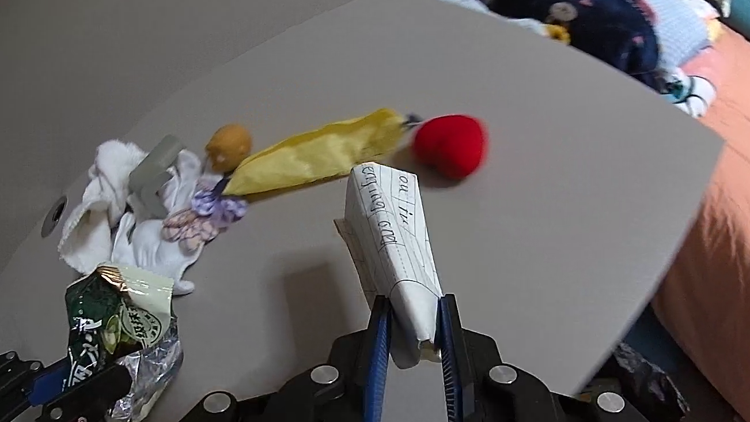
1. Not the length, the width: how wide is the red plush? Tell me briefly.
Width-wise, the red plush comes in at 5 cm.
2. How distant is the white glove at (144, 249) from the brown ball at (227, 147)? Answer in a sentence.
The straight-line distance between the brown ball at (227, 147) and the white glove at (144, 249) is 10 cm.
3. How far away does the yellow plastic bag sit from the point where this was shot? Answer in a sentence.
The depth at the yellow plastic bag is 23 cm.
